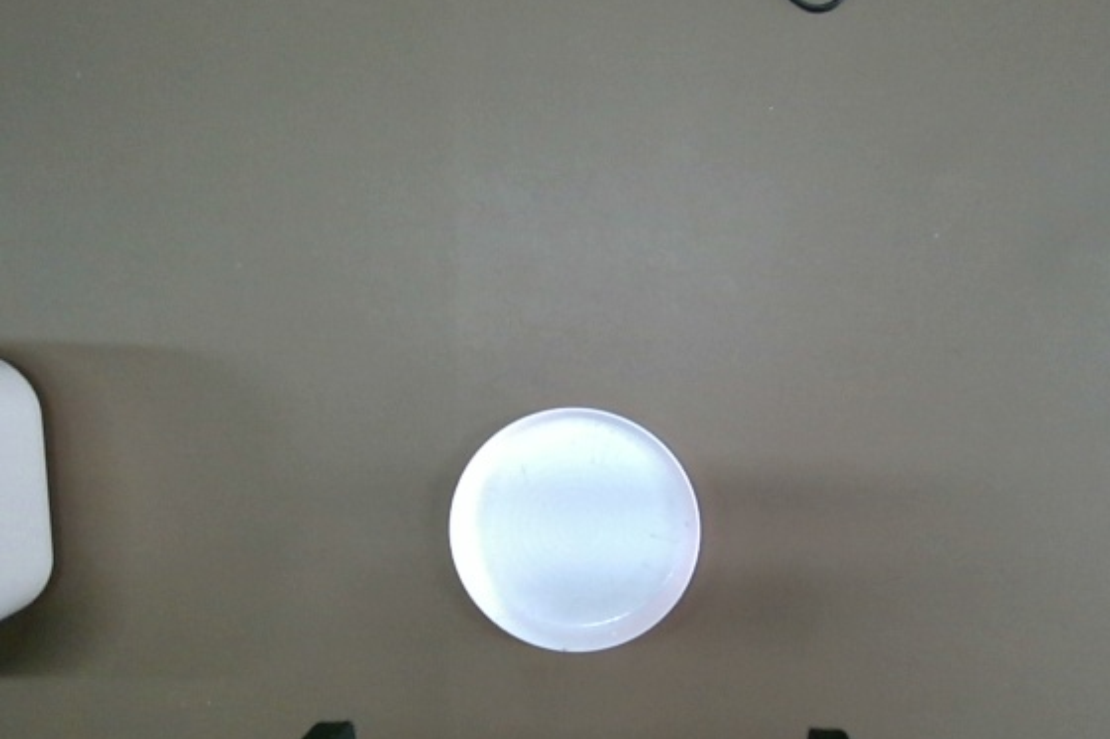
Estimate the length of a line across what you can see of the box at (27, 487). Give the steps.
Actual span: about 16.6 cm
Opposite edges: (27, 379), (27, 607)
Apparent span = 607 - 379 = 228 px
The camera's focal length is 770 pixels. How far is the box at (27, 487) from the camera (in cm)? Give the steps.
Depth = focal length * actual span / apparent span = 770 * 16.6 / 228 = 56.1 cm
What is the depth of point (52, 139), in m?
0.54
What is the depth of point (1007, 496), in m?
0.58
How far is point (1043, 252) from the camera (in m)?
0.56
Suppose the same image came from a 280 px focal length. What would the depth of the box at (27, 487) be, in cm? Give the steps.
Depth = focal length * actual span / apparent span = 280 * 16.6 / 228 = 20.4 cm
